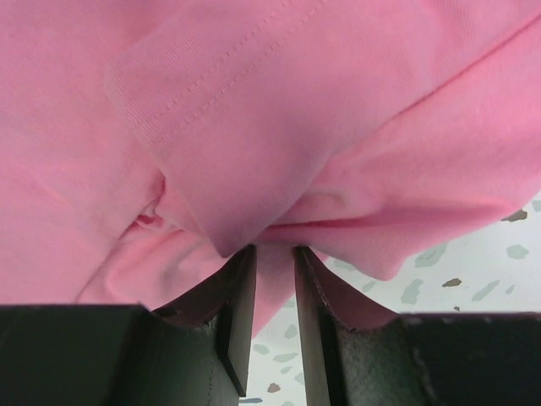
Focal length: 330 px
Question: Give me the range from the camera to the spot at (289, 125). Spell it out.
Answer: Twelve centimetres

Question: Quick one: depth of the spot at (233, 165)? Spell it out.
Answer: Twelve centimetres

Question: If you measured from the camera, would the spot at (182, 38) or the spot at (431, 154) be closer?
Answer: The spot at (182, 38)

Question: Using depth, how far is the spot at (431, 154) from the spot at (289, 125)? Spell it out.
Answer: Six centimetres

